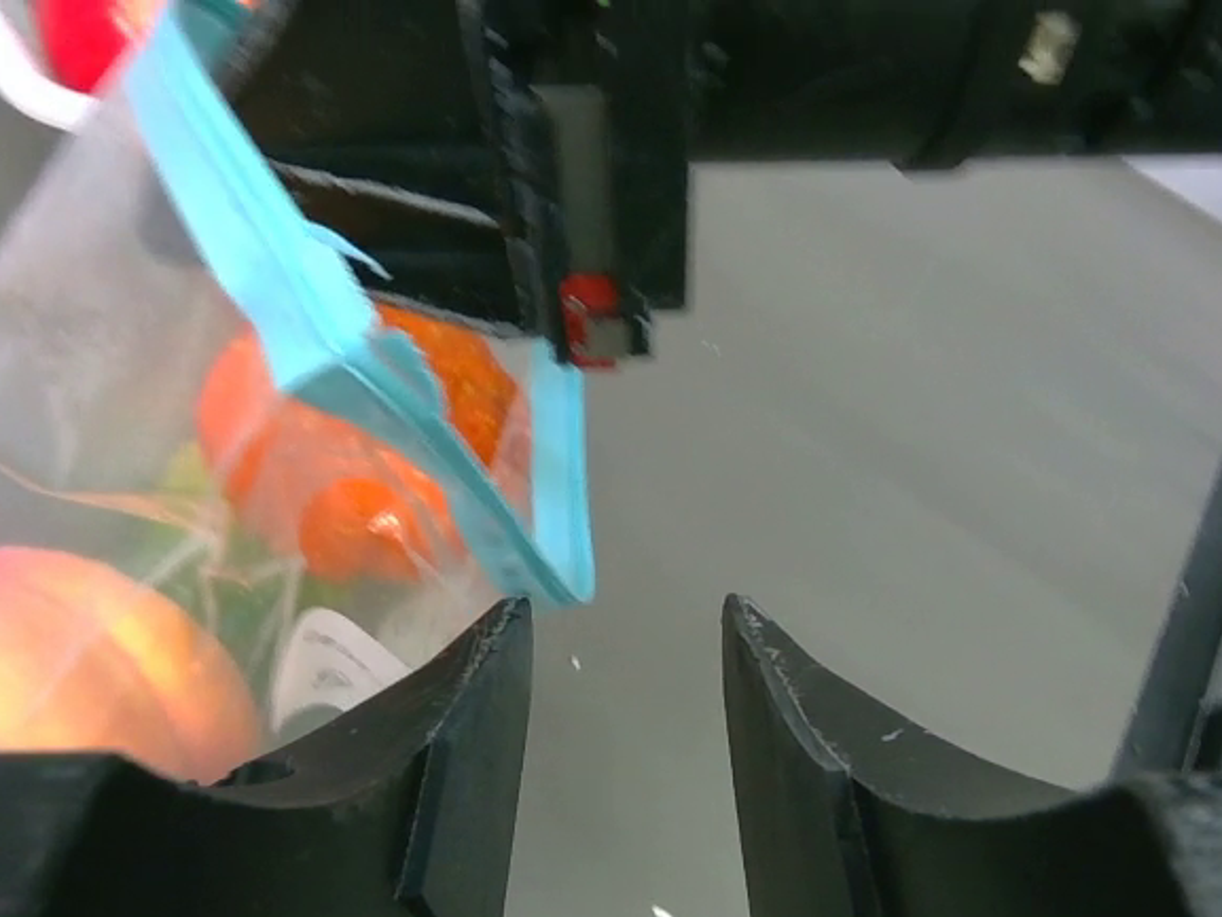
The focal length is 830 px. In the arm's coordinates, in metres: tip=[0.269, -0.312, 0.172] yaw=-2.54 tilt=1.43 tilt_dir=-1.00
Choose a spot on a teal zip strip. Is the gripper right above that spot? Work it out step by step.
Teal zip strip: pixel (333, 333)
Where the gripper would land: (538, 804)
Gap right in the picture ≈ -0.045 m
Gap up in the picture ≈ 0.002 m
Picture right, in the arm's axes = (cos(yaw), sin(yaw)) = (cos(-2.54), sin(-2.54)) = (-0.824, -0.566)
Picture up, in the arm's axes = (-sin(yaw), cos(yaw)) = (0.566, -0.824)
Move = gap right × picture right + gap up × picture up = -0.045 × (-0.824, -0.566) + 0.002 × (0.566, -0.824) = (0.038, 0.024) m
Target = tip + move = (0.269, -0.312) + (0.038, 0.024) = (0.307, -0.288) m
Distance to move = √(0.038² + 0.024²) = 0.045 m
Lined up (within 0.02 m)? 0.045 ≥ 0.02, so no
